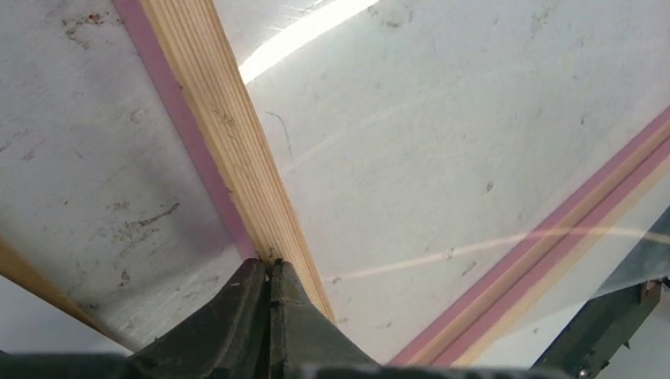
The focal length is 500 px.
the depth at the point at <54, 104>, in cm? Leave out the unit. 11.1
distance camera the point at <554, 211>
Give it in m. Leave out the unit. 0.300
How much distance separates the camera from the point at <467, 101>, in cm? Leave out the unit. 21.2
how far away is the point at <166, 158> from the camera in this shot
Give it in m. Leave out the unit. 0.134
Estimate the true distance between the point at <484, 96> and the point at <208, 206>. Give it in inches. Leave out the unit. 5.1
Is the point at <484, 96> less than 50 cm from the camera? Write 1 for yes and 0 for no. 1
